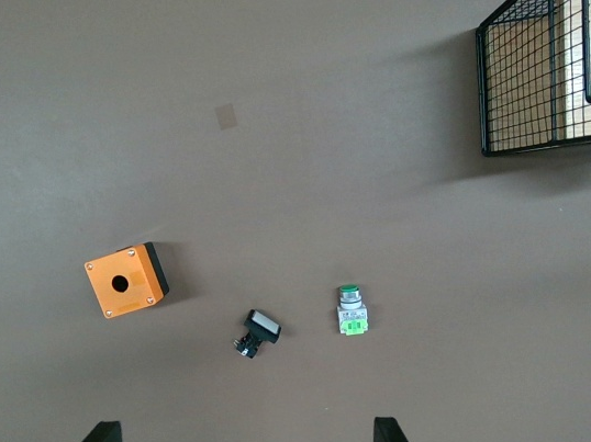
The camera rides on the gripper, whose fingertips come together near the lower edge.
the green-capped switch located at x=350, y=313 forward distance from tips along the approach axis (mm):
409
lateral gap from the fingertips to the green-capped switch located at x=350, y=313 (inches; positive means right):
4.2
